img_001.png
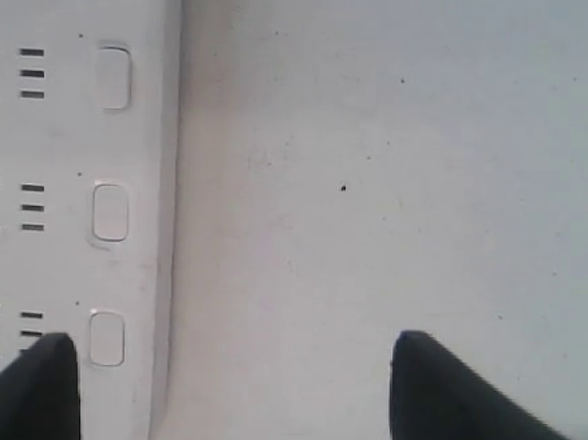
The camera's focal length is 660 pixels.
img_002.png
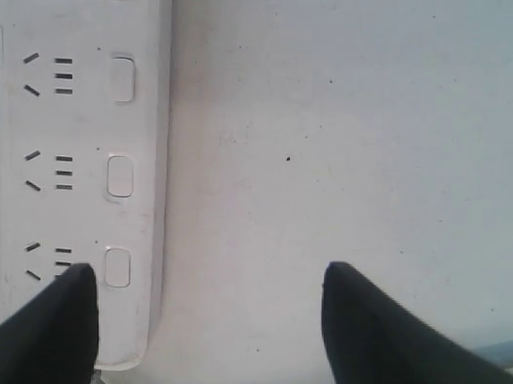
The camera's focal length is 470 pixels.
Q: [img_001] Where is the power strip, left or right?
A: Left
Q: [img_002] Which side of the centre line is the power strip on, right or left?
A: Left
